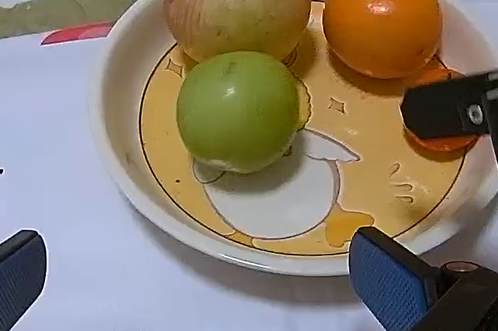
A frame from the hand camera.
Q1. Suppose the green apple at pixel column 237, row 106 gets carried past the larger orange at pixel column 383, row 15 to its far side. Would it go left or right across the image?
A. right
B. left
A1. A.

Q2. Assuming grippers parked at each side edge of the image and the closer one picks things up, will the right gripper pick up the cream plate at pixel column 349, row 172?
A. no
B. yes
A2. B.

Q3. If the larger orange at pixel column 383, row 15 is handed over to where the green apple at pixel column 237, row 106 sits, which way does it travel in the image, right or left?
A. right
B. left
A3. B.

